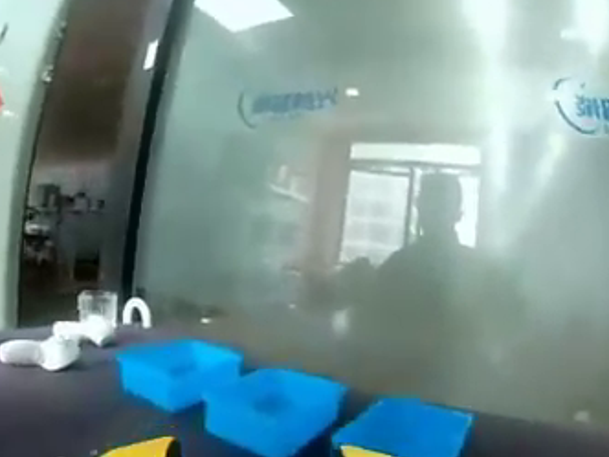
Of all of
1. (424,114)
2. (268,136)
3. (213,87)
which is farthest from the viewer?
(213,87)

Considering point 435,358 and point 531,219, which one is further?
point 435,358

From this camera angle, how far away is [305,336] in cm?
71.3

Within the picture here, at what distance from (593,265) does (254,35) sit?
0.838 m

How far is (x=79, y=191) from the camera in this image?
1269mm

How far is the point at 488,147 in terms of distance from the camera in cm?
58.6

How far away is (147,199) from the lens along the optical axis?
3.122 ft

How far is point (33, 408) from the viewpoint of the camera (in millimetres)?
340

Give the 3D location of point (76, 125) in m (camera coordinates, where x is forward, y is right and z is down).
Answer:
(1.303, -0.880, -0.426)

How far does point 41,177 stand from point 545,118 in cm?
177.5

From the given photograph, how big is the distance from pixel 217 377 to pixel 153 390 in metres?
0.098

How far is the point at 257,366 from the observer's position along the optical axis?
69.1cm

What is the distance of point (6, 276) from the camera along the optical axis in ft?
4.477

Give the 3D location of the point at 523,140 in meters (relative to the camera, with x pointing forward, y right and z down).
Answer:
(0.559, 0.362, -0.150)

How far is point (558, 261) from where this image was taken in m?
0.518

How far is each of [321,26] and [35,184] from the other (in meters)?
1.419

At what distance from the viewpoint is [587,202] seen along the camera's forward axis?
1.643 ft

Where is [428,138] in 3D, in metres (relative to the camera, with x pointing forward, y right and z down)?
(0.638, 0.214, -0.156)

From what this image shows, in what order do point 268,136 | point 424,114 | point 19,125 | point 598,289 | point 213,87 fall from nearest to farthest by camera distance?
point 598,289
point 424,114
point 268,136
point 213,87
point 19,125

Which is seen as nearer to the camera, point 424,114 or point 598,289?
point 598,289

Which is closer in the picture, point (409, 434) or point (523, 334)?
point (409, 434)

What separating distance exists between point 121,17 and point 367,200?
123.7 cm

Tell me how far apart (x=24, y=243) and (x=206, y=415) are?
1.542 m
